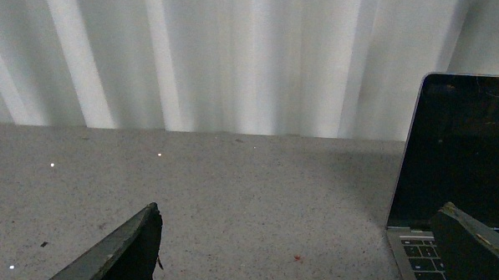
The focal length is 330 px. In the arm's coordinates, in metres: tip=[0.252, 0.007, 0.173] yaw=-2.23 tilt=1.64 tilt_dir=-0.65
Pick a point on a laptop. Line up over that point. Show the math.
Laptop: at (468, 157)
Spot straight below the gripper: below the image
Offset right in the image ≈ 0.224 m
Offset up in the image ≈ 0.252 m
Image right, in the arm's axes = (cos(yaw), sin(yaw)) = (cos(-2.23), sin(-2.23)) = (-0.612, -0.790)
Image up, in the arm's axes = (-sin(yaw), cos(yaw)) = (0.790, -0.612)
Move = offset right · image right + offset up · image up = 0.224 · (-0.612, -0.790) + 0.252 · (0.790, -0.612) = (0.062, -0.331) m
New position = tip + move = (0.252, 0.007) + (0.062, -0.331) = (0.314, -0.324) m
Length of the move = √(0.062² + (-0.331)²) = 0.337 m
Lined up already (within 0.02 m)? 0.337 ≥ 0.02, so no
